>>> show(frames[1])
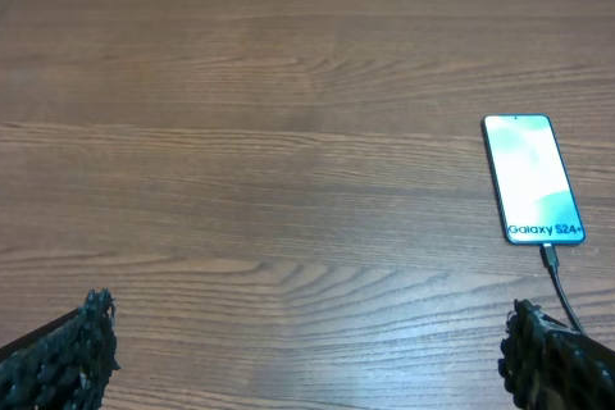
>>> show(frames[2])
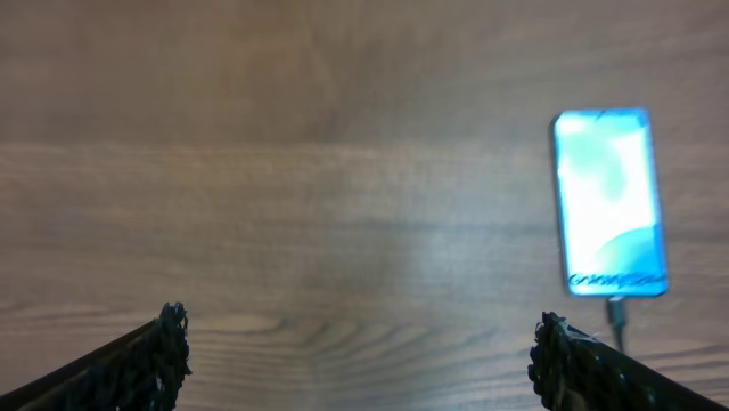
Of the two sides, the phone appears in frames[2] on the right.
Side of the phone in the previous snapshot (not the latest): right.
